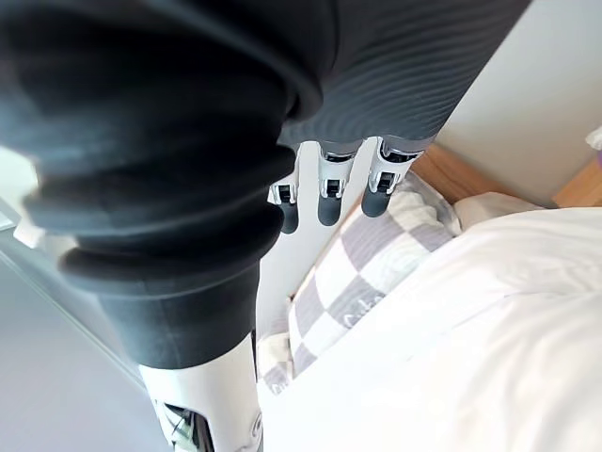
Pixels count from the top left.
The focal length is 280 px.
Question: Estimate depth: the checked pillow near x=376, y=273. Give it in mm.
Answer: 584 mm

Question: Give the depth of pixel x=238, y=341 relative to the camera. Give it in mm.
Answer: 69 mm

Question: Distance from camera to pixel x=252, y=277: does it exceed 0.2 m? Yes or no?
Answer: No

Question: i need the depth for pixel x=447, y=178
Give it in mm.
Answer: 713 mm

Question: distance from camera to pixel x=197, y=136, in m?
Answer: 0.048 m

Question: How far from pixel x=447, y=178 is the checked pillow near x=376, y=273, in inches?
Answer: 13.2 in

